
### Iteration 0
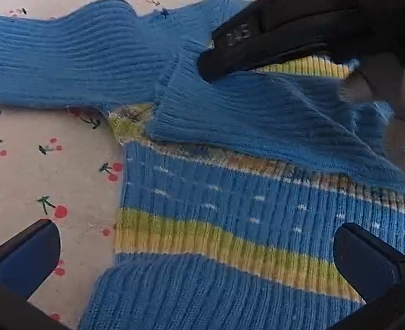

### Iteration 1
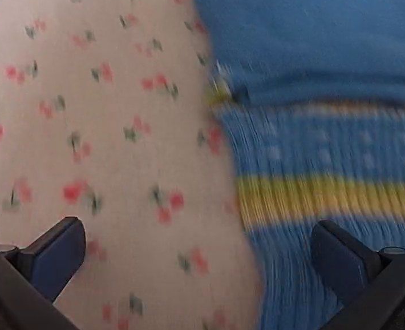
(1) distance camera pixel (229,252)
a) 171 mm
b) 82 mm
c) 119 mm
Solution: a
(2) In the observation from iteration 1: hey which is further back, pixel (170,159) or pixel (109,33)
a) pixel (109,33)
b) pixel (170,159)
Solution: a
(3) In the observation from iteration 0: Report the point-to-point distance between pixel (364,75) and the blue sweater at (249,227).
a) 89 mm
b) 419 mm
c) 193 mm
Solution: a
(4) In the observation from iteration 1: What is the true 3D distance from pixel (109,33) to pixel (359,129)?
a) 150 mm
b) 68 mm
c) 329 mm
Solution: a
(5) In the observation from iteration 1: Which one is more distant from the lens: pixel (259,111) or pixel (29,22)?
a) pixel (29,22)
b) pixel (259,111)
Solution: a
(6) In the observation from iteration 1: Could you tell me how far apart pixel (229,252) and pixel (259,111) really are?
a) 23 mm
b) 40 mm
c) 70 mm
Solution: c
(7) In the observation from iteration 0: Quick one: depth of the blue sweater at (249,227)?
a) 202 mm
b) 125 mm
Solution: a
